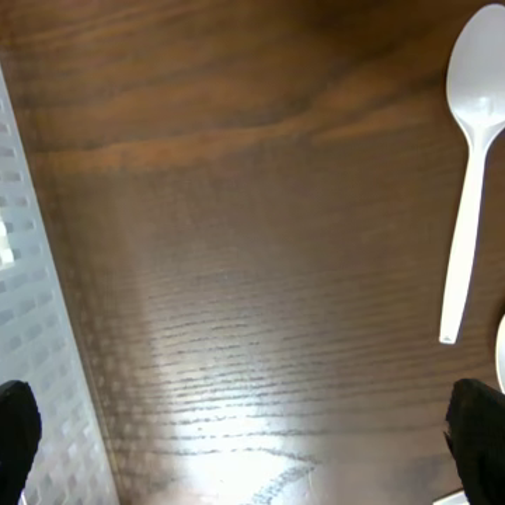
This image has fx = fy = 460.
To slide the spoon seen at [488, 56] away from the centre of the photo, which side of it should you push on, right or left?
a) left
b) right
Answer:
a
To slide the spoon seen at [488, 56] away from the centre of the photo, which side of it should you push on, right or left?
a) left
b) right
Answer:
a
